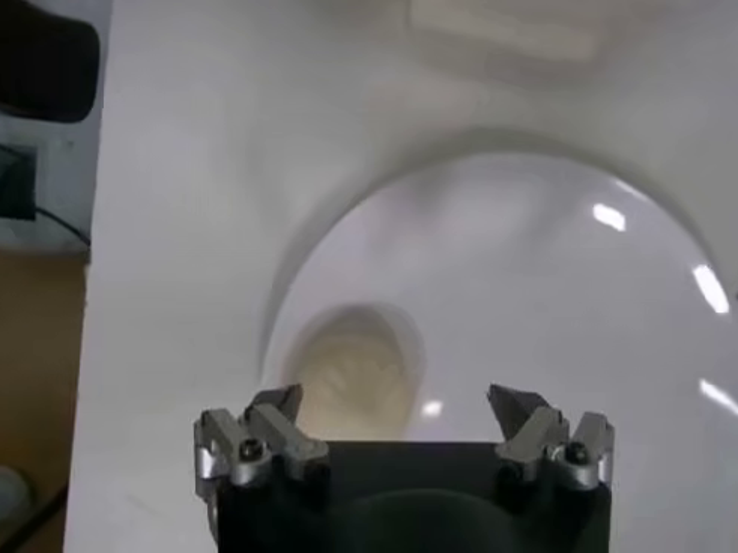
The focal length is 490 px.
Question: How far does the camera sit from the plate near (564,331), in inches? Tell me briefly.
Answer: The range from the camera to the plate near (564,331) is 13.0 inches.

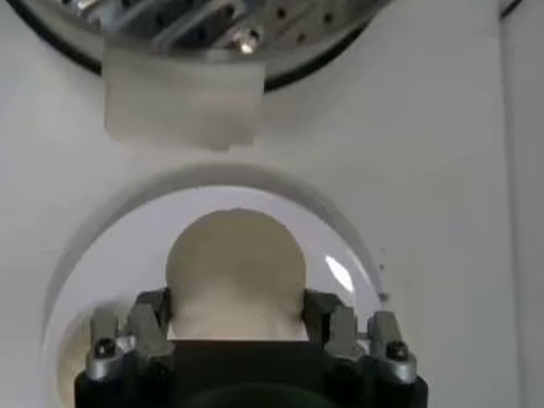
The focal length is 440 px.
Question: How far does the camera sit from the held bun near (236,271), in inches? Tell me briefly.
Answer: The range from the camera to the held bun near (236,271) is 8.9 inches.

